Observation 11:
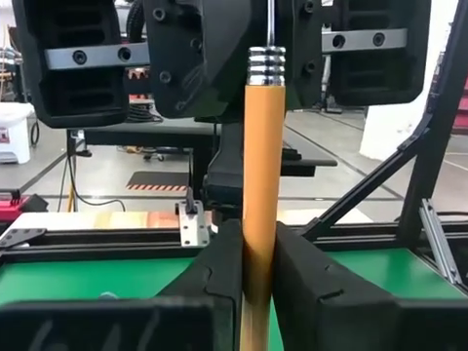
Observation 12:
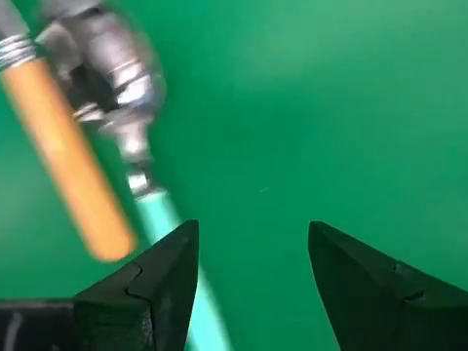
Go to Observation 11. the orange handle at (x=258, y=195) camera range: 3.4 in
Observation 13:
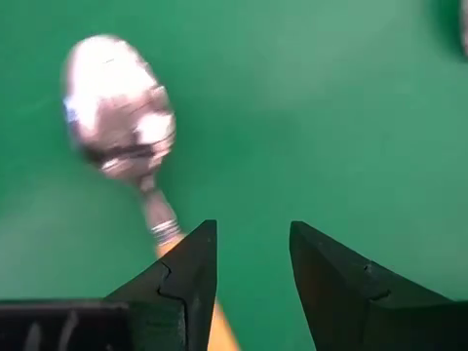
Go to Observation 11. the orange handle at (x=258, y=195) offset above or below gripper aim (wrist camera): Up: 0.8 in
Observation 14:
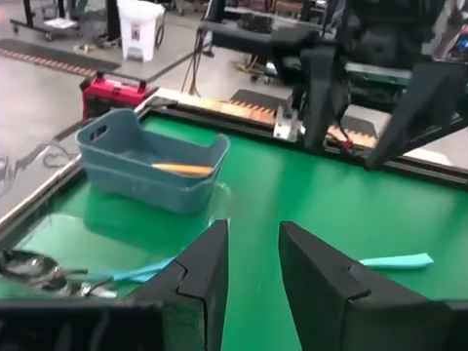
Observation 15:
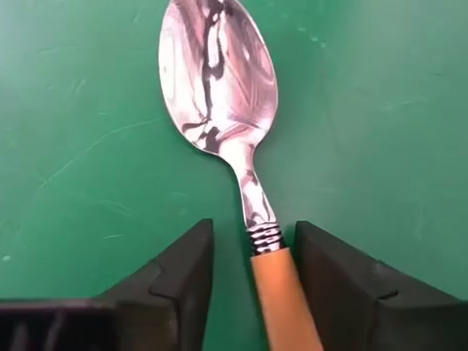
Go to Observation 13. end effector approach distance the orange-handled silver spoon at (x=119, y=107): 0.9 in
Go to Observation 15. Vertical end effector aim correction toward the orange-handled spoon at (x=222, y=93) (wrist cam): Up
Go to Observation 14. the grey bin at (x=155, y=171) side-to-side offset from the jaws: Left: 4.0 in
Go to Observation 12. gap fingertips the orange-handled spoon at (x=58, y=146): 3.5 in
